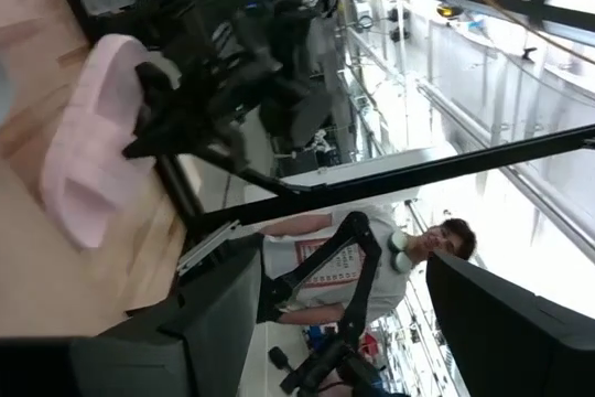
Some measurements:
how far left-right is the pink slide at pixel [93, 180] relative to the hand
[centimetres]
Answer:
Left: 22.5 centimeters
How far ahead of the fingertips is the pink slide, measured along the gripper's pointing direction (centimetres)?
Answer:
About 23.5 centimeters
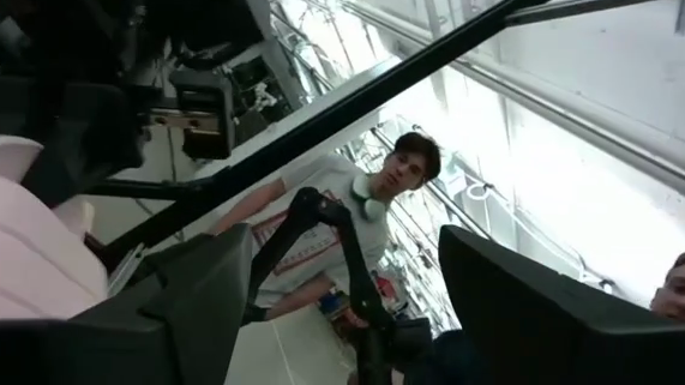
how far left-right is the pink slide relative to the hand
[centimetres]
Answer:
Left: 10.1 centimeters
